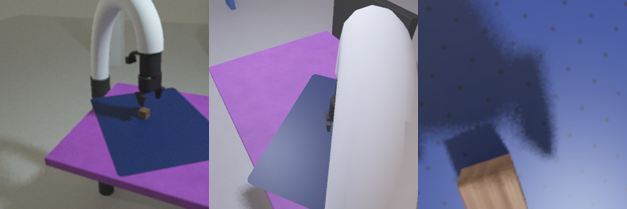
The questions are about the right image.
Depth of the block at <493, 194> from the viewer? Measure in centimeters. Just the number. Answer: 15.4
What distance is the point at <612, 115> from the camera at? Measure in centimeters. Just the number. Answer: 18.6
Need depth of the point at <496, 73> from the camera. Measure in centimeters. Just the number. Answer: 17.7
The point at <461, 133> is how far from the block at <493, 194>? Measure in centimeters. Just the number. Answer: 4.2
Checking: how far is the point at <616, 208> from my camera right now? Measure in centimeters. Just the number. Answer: 19.3
